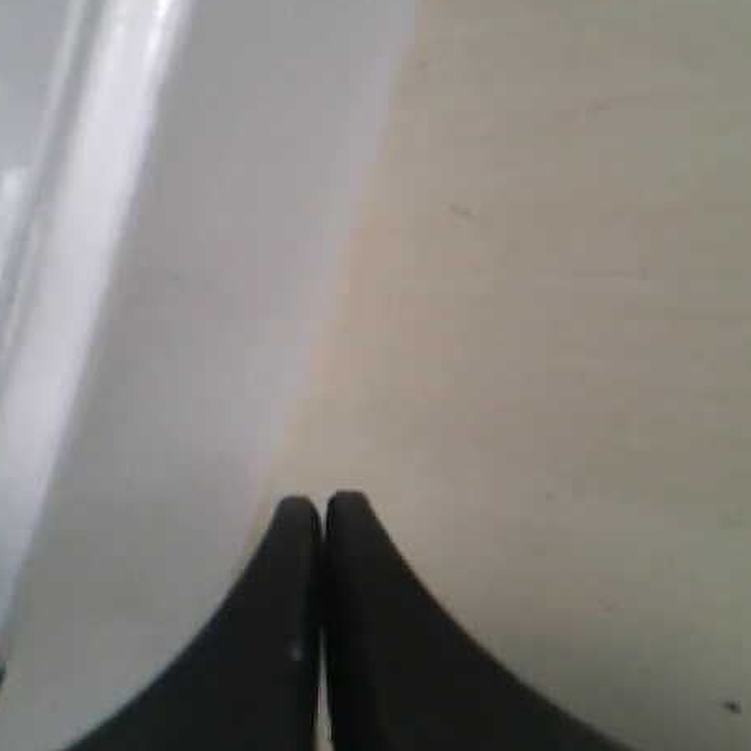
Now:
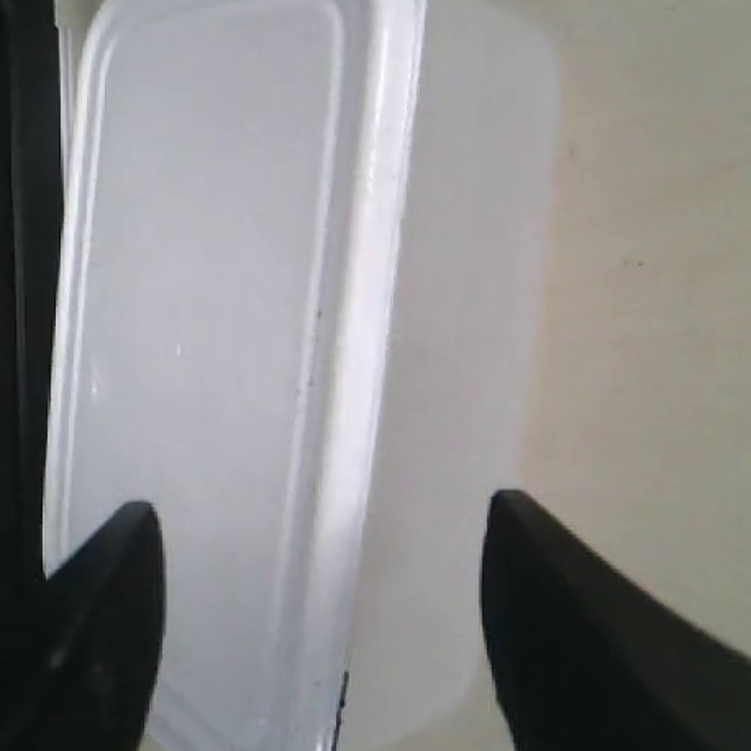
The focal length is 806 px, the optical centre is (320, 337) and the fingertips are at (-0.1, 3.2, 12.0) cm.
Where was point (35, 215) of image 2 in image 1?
out of view
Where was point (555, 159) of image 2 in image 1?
[402, 69]
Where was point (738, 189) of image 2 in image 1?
[604, 138]
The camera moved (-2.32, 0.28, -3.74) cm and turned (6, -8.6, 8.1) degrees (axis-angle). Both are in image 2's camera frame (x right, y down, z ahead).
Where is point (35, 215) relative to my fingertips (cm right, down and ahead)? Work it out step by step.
Same point in image 1: out of view, so can't triangulate
Depth by eye ≈ 34.5 cm
Right of the camera = (x − centre x) × depth ÷ focal length = (35 − 320) × 34.5 ÷ 806 = -12.2 cm
Down from the camera = (y − centre y) × depth ÷ focal length = (215 − 337) × 34.5 ÷ 806 = -5.2 cm
Offset = (right, down, depth) − fingertips = (-12.2, -5.2, 34.5) − (-0.1, 3.2, 12.0) = (-12.1, -8.4, 22.5) cm
Between the fingers? no
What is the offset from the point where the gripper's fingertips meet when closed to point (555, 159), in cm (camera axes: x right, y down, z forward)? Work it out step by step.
Same point in image 1: (402, 69)
Lens distortion: small
Corrected for the turn = (402, 69) rotated by (-6, 8.6, -8.1) degrees = (489, 138)
Shift in x = 489 − 555 = -66 px
Pixels from centre = 489 − 320 = 169 px
Depth = (focal length × move right − pixels from centre × move ahead) ÷ shift = (806 × (-2.32) − 169 × (-3.74)) ÷ (-66) = (-1869.92 − (-632.06)) ÷ (-66) = -1237.86 ÷ (-66) = 18.8 cm
Right of the camera = (x − centre x) × depth ÷ focal length = (555 − 320) × 18.8 ÷ 806 = 5.5 cm
Down from the camera = (y − centre y) × depth ÷ focal length = (159 − 337) × 18.8 ÷ 806 = -4.2 cm
Offset = (right, down, depth) − fingertips = (5.5, -4.2, 18.8) − (-0.1, 3.2, 12.0) = (5.6, -7.4, 6.8) cm
Between the fingers? no
